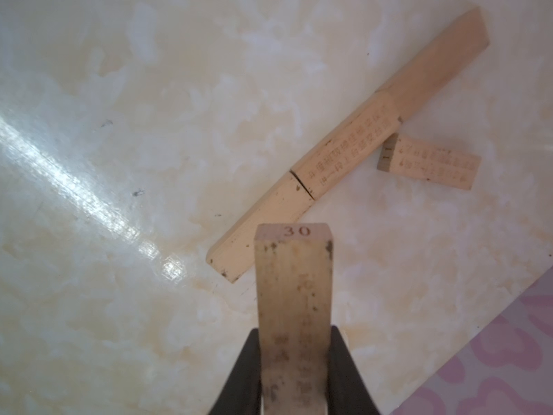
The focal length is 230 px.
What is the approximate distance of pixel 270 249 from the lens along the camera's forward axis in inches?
2.76

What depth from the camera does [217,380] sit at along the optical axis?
19.3cm

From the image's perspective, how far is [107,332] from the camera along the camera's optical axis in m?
0.165

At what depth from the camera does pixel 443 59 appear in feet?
0.474

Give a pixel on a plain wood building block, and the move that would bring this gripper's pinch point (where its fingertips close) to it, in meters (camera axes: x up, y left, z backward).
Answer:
[293, 273], offset (0.032, 0.000, 0.023)

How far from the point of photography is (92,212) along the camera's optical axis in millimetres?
144

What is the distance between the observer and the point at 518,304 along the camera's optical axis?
283mm

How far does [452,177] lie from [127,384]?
28.3 cm

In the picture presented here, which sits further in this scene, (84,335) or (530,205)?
(530,205)

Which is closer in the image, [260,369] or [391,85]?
[260,369]

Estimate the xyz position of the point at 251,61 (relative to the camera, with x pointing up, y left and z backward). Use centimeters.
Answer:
(8.0, 1.4, -13.8)

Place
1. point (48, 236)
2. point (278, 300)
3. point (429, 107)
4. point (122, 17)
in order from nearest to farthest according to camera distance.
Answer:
point (278, 300) < point (122, 17) < point (48, 236) < point (429, 107)

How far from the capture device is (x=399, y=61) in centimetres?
15.3

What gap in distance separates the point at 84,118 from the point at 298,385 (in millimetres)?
160

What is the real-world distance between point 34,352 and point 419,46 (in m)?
0.319

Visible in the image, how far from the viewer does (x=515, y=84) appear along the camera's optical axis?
0.173m

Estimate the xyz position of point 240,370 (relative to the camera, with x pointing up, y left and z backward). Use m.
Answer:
(-0.047, 0.011, -0.072)

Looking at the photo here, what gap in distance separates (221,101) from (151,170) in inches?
2.24
